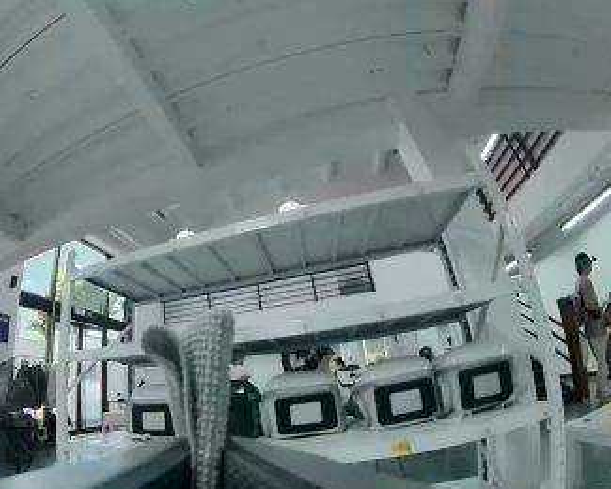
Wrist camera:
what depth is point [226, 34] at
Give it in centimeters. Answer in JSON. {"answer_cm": 139.9}
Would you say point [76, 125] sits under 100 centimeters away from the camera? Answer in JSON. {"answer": false}
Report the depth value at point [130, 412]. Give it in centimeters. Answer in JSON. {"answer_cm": 94.1}
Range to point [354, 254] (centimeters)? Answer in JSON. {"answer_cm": 167.7}
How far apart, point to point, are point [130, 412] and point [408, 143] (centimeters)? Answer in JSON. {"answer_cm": 229.1}
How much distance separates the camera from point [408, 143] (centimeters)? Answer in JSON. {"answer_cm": 198.4}
